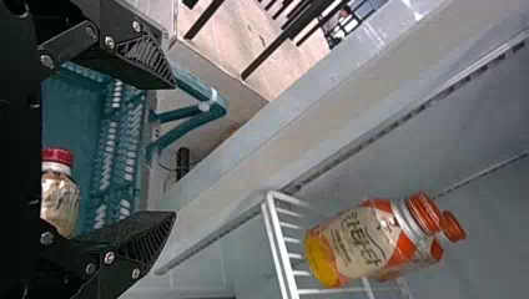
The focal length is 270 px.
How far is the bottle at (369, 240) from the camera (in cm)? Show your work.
Real size ~ 12.9 cm
Endpoints: (312, 269), (437, 207)
Size in pixels = sqrt((437 - 312)**2 + (269 - 207)**2) = 140 px
Distance from the camera = focal length * real size / size in pixels = 270 * 12.9 / 140 = 24.9 cm
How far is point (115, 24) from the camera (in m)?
0.125
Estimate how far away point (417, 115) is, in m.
0.267
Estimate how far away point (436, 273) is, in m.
0.450
